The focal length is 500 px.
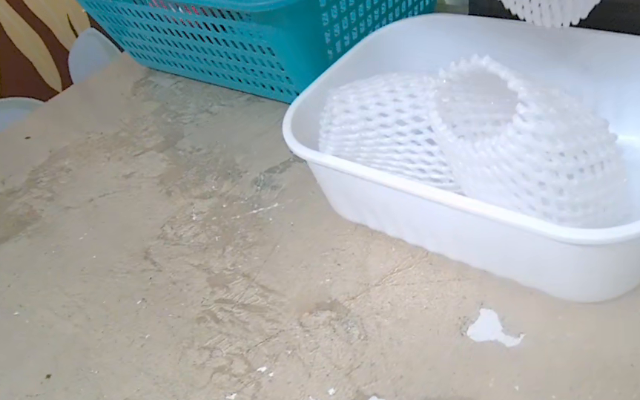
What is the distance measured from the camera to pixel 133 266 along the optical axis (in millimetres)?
392

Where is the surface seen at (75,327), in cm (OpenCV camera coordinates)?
(-15.1, 7.9, 36.5)

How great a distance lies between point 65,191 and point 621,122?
45.0 centimetres

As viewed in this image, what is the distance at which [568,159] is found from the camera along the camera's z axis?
225 millimetres

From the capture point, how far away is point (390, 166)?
0.282 metres

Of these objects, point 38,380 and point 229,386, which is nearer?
point 229,386

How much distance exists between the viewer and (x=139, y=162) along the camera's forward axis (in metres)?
0.491

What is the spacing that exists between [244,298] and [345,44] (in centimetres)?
21.7

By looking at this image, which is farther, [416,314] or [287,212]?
[287,212]

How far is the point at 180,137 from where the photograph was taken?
0.502 m

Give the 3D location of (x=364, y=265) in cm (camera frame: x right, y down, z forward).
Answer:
(3.0, 3.9, 31.7)

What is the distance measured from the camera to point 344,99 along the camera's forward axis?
31.7 centimetres

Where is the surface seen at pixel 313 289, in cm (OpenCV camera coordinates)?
(-0.2, 5.2, 31.8)

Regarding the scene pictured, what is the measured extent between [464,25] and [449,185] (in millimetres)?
155

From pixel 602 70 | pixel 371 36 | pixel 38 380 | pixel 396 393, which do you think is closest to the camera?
pixel 396 393

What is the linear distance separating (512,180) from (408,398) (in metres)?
0.114

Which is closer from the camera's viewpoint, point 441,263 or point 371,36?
point 441,263

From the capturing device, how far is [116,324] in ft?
1.162

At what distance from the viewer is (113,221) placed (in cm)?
43.8

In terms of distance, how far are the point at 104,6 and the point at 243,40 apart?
0.178 meters

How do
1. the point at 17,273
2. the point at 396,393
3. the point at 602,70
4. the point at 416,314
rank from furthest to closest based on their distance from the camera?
the point at 17,273 > the point at 602,70 > the point at 416,314 > the point at 396,393

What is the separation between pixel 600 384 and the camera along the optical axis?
0.683 ft

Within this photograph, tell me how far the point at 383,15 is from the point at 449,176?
0.249 metres
